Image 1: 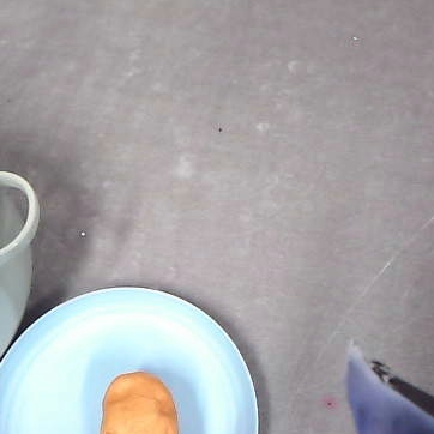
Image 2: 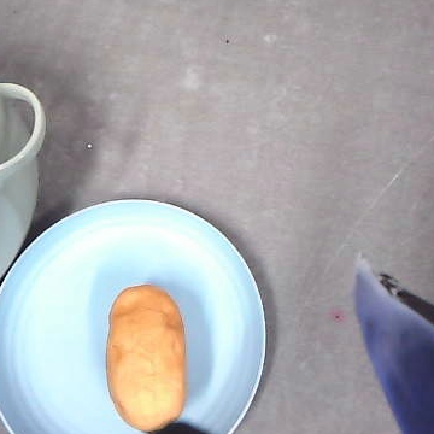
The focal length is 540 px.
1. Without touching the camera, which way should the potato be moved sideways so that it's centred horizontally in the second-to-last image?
Right
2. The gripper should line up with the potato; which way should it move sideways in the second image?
Left
